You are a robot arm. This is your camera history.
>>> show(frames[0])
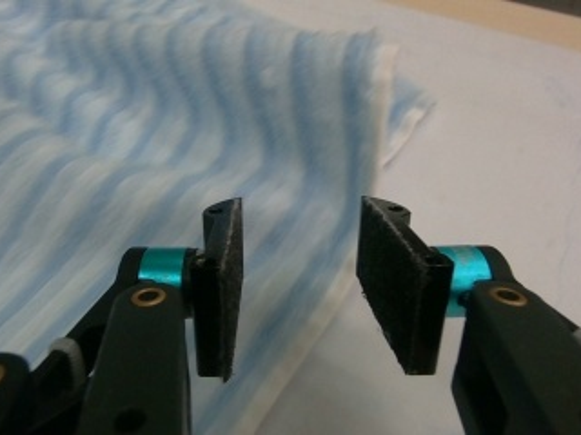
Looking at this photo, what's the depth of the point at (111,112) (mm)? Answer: 173 mm.
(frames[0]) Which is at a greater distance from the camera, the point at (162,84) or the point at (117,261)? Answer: The point at (162,84).
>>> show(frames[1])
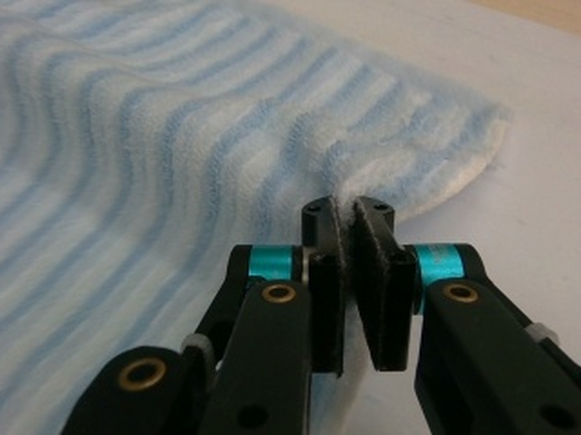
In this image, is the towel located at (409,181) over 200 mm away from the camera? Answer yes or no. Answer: No.
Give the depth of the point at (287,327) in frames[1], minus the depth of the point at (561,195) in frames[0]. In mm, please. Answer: -98 mm.
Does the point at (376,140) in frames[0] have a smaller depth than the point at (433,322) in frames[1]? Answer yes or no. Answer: No.
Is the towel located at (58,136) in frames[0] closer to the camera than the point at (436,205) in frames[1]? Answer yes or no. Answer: No.
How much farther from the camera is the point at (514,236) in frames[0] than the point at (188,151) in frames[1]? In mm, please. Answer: 31 mm.
